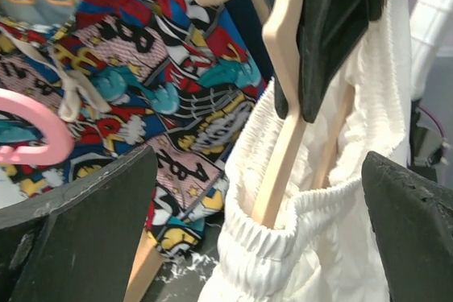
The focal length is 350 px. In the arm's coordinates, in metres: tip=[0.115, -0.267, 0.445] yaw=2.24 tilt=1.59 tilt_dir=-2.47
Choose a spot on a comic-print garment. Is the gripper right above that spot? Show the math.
Comic-print garment: at (130, 52)
Spot straight below the gripper: (261, 183)
Gap right in the picture ≈ -0.179 m
Gap up in the picture ≈ 0.260 m
Picture right, in the arm's axes = (cos(yaw), sin(yaw)) = (cos(2.24), sin(2.24)) = (-0.620, 0.784)
Picture up, in the arm's axes = (-sin(yaw), cos(yaw)) = (-0.784, -0.620)
Move = gap right * picture right + gap up * picture up = -0.179 * (-0.620, 0.784) + 0.260 * (-0.784, -0.620) = (-0.093, -0.302) m
Target = tip + move = (0.115, -0.267) + (-0.093, -0.302) = (0.022, -0.569) m
Distance to move = sqrt((-0.093)^2 + (-0.302)^2) = 0.316 m
Lined up (within 0.02 m)? 0.316 >= 0.02, so no
